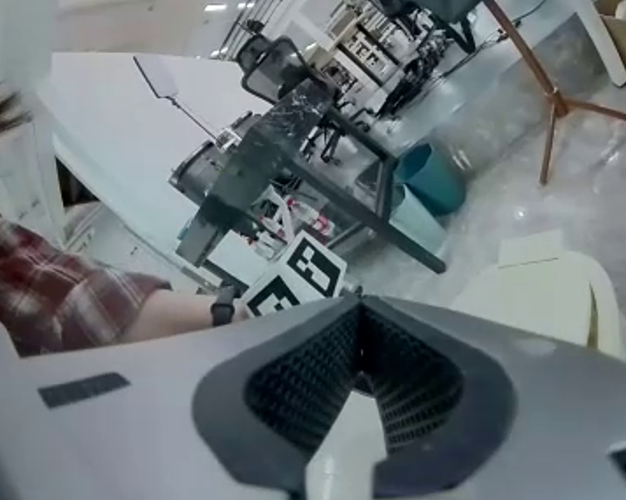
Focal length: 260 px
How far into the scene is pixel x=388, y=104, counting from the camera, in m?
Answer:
1.703 m
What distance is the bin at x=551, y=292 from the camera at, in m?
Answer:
0.267 m
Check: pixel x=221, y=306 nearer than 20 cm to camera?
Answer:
No
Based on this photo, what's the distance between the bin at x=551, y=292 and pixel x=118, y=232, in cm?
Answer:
589.2 cm
